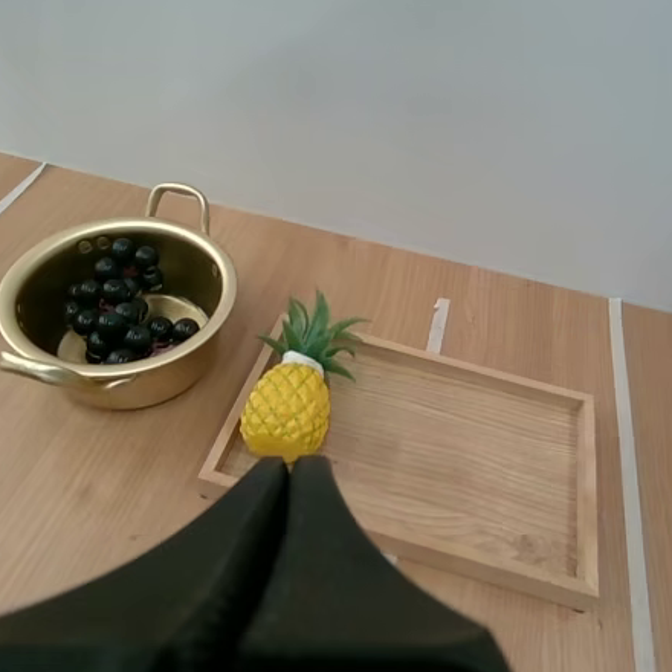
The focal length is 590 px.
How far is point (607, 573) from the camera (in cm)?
38.9
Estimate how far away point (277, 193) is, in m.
0.59
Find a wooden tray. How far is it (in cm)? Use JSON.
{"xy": [466, 463], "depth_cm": 42.8}
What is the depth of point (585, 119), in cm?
46.7
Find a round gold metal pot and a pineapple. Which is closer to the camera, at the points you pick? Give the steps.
Round gold metal pot: pixel (197, 269), depth ≈ 48.3 cm
Pineapple: pixel (286, 413), depth ≈ 37.7 cm
Depths: 37.7 < 48.3
Closer to the camera: pineapple
